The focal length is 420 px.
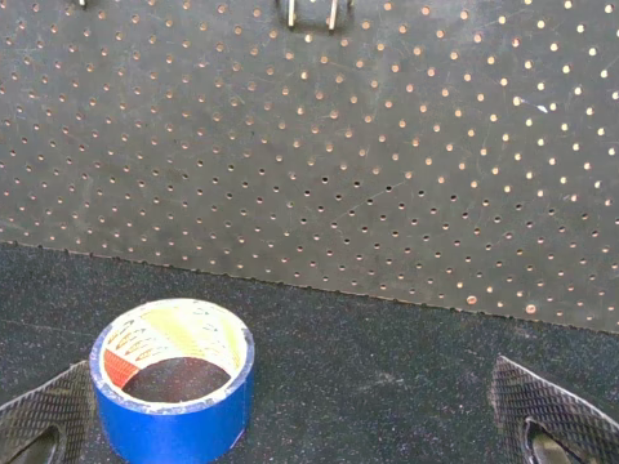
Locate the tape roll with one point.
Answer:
[173, 386]

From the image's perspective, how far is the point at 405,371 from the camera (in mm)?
311

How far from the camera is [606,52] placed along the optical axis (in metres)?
0.28

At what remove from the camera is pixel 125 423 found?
20.8 centimetres

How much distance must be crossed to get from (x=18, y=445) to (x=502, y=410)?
96 millimetres

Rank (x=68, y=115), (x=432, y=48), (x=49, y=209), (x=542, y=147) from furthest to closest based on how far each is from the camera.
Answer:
1. (x=49, y=209)
2. (x=68, y=115)
3. (x=542, y=147)
4. (x=432, y=48)

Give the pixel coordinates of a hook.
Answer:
(333,14)

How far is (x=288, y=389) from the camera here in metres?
0.28

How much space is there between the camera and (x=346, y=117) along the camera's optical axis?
0.32m

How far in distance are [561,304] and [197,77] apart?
0.35 metres

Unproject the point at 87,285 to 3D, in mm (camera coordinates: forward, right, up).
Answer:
(354, -191, -46)

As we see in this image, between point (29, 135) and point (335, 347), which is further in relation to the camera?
point (29, 135)

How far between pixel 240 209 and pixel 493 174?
203 millimetres

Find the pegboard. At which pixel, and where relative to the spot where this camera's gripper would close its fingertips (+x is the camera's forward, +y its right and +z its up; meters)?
(400, 168), offset (0.232, 0.074, 0.081)

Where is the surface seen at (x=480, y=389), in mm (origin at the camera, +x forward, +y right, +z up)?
(305, 122, -113)

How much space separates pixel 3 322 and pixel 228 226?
0.611 feet

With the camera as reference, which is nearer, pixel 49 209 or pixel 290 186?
pixel 290 186

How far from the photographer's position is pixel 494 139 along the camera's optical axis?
31.5 cm

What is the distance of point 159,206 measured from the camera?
36.5 centimetres

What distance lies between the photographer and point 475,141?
1.040ft
